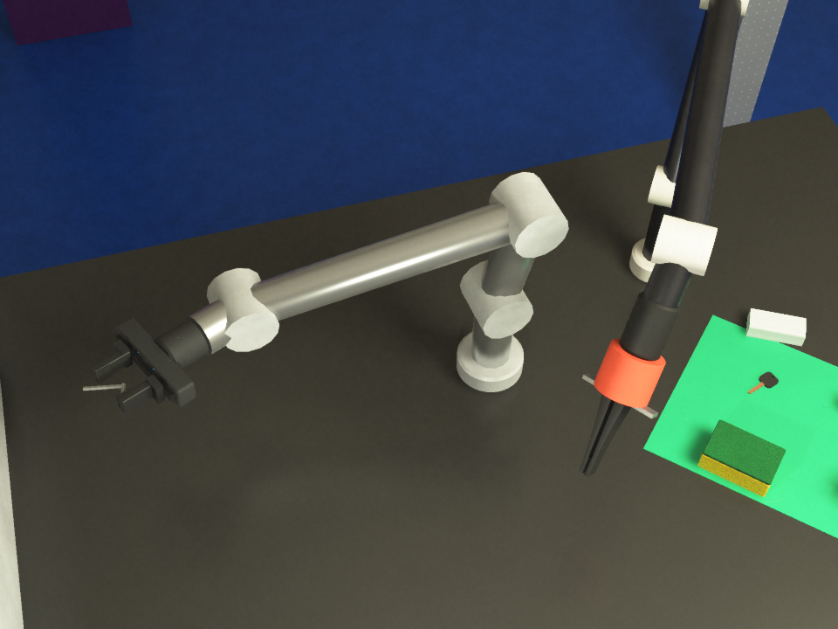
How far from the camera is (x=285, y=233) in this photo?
1887 millimetres

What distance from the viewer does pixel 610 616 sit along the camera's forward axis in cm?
148.3

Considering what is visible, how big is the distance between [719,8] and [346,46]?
2.013 m

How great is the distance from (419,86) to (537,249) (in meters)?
1.904

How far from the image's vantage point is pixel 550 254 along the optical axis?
1.866 meters

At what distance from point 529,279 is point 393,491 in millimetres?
440

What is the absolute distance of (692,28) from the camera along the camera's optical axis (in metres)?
3.468

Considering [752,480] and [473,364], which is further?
[473,364]

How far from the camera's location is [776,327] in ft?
5.741

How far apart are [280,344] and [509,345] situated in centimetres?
35.2

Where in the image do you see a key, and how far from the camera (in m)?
(765, 382), 1.710 m

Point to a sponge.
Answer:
(741, 458)

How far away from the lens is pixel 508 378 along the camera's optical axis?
167.7 centimetres

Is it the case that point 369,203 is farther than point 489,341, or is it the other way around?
point 369,203

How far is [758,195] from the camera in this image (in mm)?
1955

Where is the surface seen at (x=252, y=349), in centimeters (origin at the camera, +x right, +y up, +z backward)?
(-22.1, -4.6, -152.4)

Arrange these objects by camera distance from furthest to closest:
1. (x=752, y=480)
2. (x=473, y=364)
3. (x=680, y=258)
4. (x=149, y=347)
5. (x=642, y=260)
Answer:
(x=642, y=260) → (x=473, y=364) → (x=752, y=480) → (x=149, y=347) → (x=680, y=258)

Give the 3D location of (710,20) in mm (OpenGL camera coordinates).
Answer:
(383, 386, -1511)

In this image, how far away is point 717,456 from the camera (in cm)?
158.7
